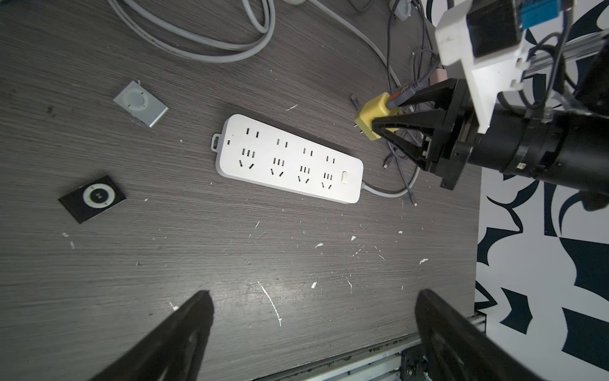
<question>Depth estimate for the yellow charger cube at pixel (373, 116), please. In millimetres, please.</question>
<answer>roughly 249 mm</answer>
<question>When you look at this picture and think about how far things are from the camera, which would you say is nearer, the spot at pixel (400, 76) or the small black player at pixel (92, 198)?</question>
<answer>the small black player at pixel (92, 198)</answer>
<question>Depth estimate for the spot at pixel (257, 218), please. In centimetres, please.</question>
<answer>roughly 30.1 cm</answer>
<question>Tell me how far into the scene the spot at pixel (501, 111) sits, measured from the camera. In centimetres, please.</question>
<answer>roughly 18.3 cm</answer>
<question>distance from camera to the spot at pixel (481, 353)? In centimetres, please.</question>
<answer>roughly 6.1 cm</answer>
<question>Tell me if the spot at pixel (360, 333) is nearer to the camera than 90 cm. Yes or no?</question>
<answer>yes</answer>
